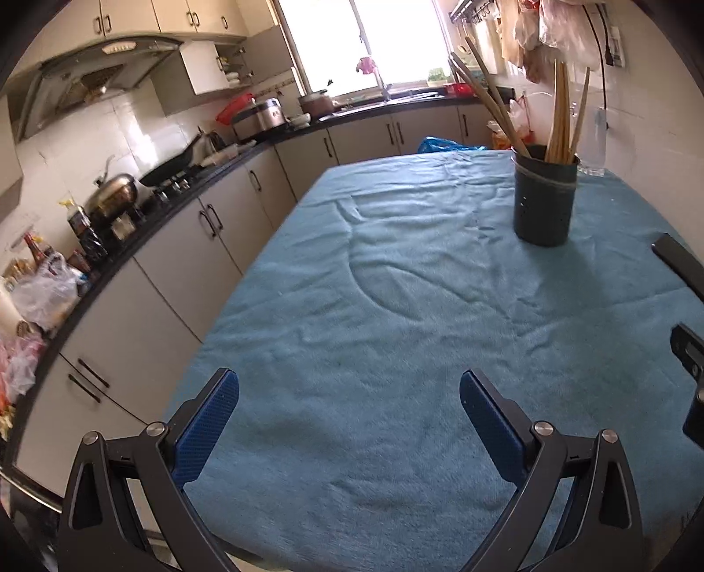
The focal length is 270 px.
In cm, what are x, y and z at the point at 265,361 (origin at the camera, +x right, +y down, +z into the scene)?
(-7.7, 6.2, 23.0)

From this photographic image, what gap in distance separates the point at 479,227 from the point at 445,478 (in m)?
0.278

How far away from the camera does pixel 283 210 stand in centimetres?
155.6

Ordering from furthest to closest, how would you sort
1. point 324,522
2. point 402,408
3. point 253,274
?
1. point 253,274
2. point 402,408
3. point 324,522

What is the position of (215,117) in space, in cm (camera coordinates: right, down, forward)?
(-102.8, -134.3, 155.2)

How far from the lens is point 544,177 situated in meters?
0.197

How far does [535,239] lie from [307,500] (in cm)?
32.5

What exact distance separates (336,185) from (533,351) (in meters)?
0.480

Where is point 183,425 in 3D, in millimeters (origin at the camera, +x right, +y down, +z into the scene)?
(-53, 42, 67)

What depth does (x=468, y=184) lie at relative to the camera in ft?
1.295

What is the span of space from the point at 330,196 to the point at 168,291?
68.5 centimetres

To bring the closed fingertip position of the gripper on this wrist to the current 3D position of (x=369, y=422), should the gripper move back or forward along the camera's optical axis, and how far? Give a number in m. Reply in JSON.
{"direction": "forward", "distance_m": 0.037}

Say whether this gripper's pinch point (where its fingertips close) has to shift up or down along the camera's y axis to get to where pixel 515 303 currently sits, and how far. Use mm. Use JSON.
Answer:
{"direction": "up", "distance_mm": 26}

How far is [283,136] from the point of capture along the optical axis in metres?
1.403

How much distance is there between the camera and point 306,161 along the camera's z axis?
149.5 cm

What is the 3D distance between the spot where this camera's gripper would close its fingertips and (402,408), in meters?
0.068

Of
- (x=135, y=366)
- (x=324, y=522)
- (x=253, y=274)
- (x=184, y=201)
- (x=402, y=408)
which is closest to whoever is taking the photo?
(x=324, y=522)

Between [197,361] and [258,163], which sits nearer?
[197,361]

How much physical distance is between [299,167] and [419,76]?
1133 millimetres

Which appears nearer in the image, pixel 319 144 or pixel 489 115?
pixel 489 115

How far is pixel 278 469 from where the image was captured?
0.152 metres

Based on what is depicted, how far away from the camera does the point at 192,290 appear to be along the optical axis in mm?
898

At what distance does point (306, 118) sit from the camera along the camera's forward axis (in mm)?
1467

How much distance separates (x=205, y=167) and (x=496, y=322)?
1.603 m

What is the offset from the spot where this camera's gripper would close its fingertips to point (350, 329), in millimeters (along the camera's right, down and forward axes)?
(0, -3, 106)

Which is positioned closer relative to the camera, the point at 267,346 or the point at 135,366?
the point at 267,346

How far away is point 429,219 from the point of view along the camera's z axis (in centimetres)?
33.9
